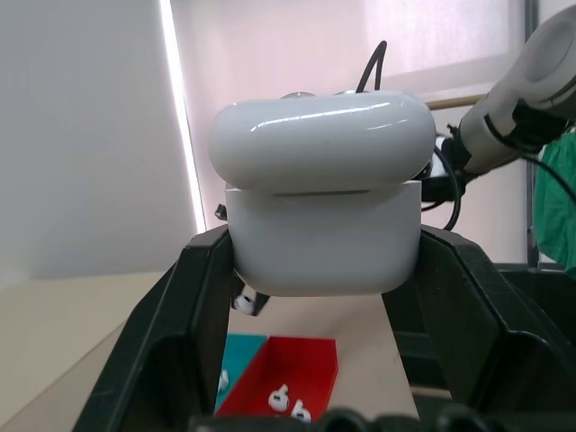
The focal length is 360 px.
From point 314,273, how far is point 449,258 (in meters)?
0.031

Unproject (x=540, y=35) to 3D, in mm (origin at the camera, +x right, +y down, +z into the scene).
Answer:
(176, -128, 244)

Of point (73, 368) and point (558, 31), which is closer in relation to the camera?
point (558, 31)

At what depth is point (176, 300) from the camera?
2.55 inches

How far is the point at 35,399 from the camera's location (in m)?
0.372

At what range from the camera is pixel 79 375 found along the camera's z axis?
40.5 cm

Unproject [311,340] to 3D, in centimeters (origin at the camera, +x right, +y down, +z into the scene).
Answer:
(2.5, 12.4, 36.2)

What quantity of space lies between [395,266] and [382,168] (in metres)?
0.027

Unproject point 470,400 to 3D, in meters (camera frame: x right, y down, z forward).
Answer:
(0.035, 0.035, 0.068)

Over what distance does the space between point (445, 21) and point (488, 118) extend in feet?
3.193

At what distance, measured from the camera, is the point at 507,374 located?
0.062 meters

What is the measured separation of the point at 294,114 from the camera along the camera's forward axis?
0.239 feet

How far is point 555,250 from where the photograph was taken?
841mm

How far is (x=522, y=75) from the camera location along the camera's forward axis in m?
0.254

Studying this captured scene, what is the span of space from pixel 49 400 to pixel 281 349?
0.805 feet

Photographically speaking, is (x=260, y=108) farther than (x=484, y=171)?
No

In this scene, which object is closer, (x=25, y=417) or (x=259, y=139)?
(x=259, y=139)

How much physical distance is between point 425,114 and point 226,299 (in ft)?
0.205

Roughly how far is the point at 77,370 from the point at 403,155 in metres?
0.477

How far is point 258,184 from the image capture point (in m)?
0.078

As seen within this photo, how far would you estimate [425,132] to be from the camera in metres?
0.072

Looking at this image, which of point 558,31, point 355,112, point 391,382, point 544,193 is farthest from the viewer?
point 544,193

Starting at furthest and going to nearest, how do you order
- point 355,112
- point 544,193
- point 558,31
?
point 544,193
point 558,31
point 355,112
